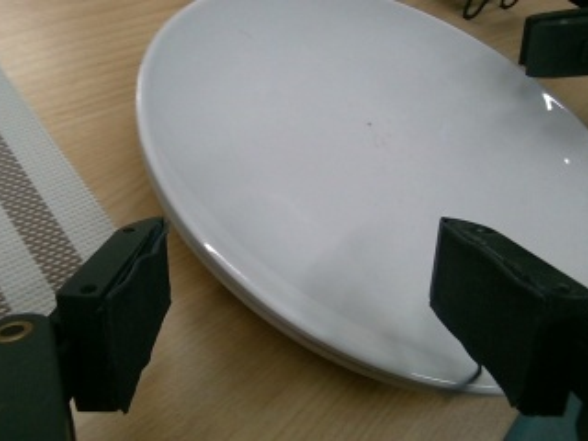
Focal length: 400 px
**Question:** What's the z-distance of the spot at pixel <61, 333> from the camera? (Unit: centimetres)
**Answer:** 6.1 cm

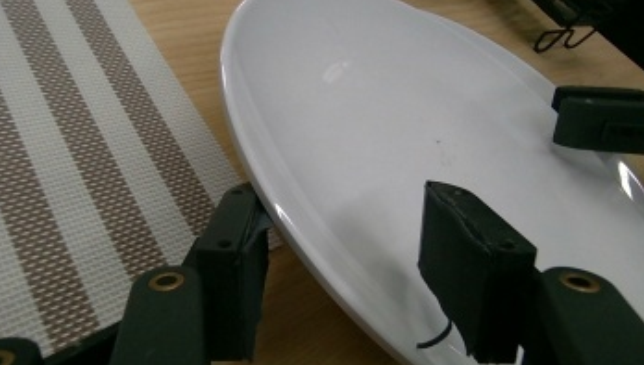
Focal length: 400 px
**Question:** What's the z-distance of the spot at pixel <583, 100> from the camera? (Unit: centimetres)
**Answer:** 19.5 cm

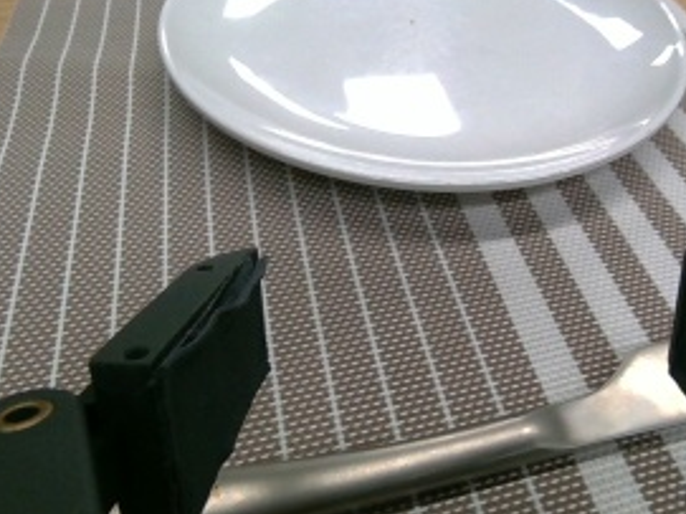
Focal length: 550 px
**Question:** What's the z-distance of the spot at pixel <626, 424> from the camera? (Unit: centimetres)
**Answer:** 12.0 cm

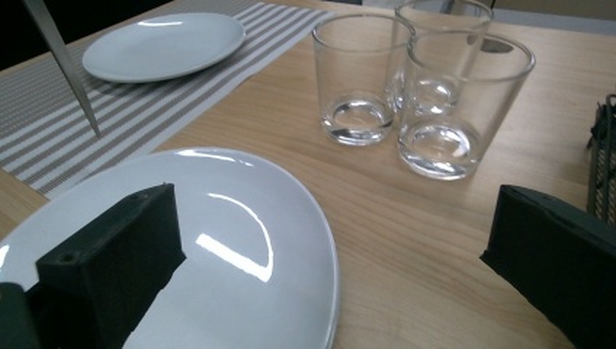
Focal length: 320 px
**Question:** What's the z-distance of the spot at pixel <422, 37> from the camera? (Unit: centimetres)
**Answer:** 21.7 cm

